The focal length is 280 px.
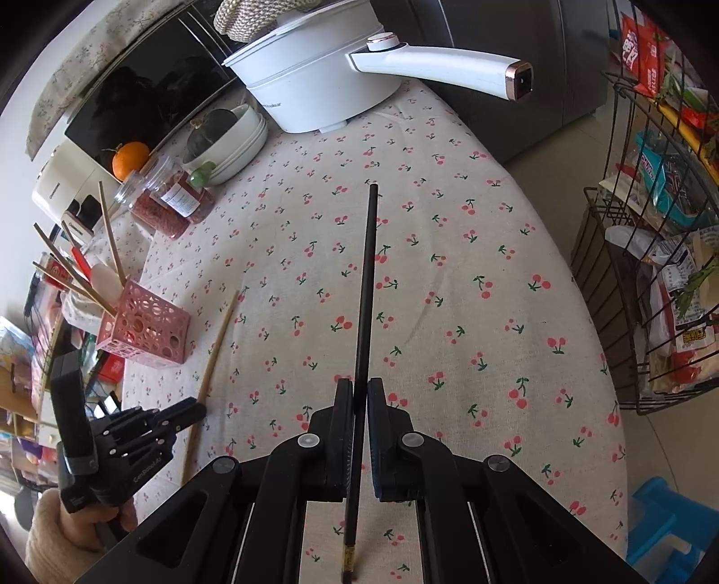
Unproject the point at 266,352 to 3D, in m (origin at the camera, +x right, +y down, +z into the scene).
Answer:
(-0.084, 0.032, 0.232)

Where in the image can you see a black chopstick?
[367,270]

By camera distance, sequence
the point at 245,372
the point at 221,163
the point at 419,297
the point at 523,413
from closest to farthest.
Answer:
the point at 523,413
the point at 419,297
the point at 245,372
the point at 221,163

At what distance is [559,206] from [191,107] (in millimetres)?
836

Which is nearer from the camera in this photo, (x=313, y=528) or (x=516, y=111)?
(x=313, y=528)

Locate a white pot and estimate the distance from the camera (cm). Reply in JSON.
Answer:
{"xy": [315, 81], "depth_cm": 24.8}

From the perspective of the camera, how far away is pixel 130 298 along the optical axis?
0.218 meters

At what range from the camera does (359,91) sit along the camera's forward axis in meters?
0.274

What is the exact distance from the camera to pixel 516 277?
0.172m

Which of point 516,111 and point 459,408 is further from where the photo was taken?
point 516,111

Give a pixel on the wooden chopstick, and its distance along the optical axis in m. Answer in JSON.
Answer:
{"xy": [218, 342], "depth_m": 0.261}

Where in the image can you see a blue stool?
(665,517)

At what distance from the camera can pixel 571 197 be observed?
46.7 centimetres

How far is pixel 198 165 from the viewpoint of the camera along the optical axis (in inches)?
12.98

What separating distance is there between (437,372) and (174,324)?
29.0 cm

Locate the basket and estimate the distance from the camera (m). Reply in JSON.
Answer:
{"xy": [143, 328], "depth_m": 0.229}

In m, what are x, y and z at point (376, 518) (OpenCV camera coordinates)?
(0.010, 0.132, 0.146)

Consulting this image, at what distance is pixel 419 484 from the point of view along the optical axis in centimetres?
6.3

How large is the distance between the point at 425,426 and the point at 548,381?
0.084 meters

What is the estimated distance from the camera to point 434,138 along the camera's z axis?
0.839 feet

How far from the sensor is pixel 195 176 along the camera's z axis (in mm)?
313

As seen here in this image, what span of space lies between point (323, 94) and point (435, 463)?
1.273 ft
